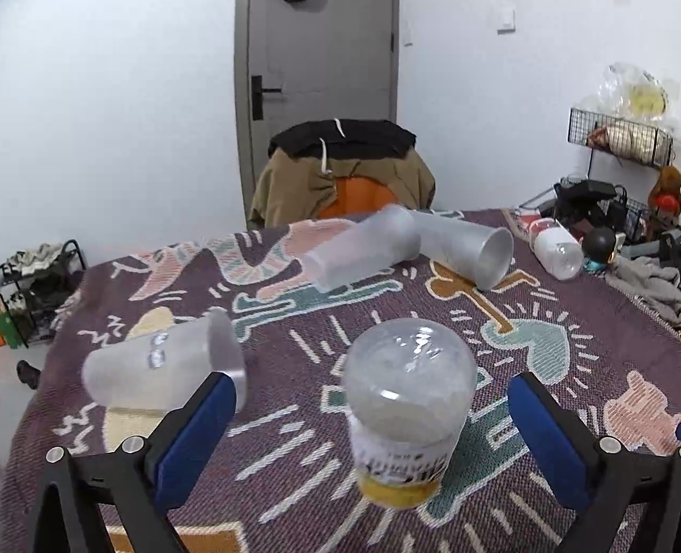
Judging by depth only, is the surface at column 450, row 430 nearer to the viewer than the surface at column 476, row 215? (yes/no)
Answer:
Yes.
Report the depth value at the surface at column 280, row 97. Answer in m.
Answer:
Approx. 1.488 metres.
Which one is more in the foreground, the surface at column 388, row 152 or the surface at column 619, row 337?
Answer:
The surface at column 619, row 337.
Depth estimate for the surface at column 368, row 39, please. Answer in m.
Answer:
Approx. 1.453 metres.
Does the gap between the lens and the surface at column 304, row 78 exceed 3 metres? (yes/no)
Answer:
No.
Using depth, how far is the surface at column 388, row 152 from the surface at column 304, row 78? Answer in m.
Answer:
Approx. 0.828 metres.
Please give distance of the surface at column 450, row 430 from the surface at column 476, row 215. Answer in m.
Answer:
Approx. 0.550 metres.
